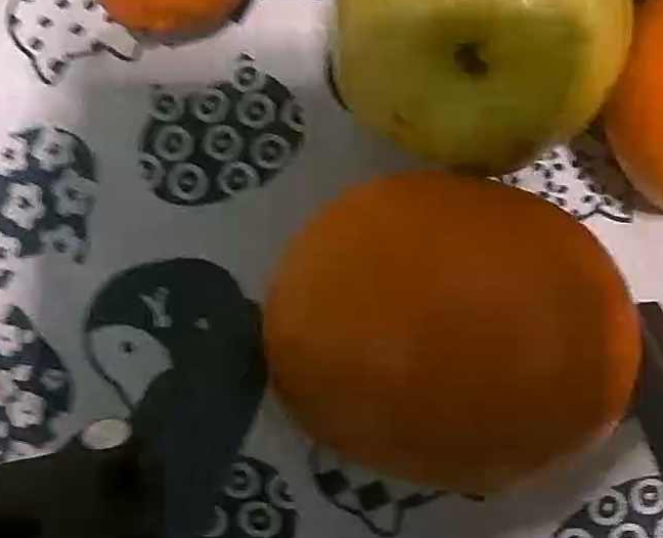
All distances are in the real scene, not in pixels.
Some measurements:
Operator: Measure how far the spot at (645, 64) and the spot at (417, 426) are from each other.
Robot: 8.2 cm
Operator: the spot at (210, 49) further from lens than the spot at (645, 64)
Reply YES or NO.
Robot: YES
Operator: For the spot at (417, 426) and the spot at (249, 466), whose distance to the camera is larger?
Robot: The spot at (249, 466)
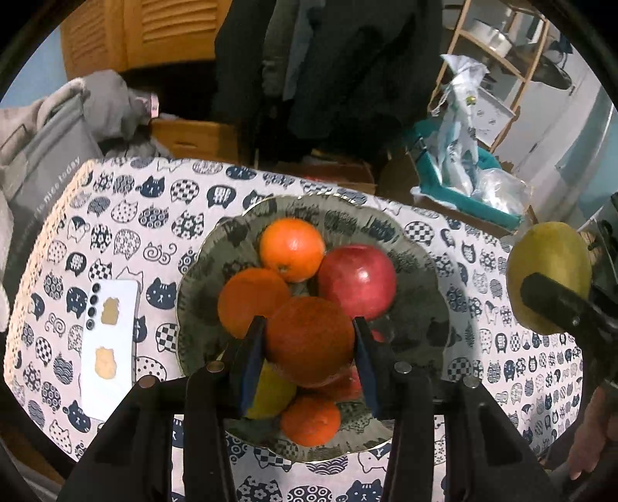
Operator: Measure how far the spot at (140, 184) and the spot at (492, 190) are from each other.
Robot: 71.4 cm
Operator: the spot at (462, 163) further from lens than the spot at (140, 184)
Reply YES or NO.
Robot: YES
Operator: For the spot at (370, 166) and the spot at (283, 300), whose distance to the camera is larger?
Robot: The spot at (370, 166)
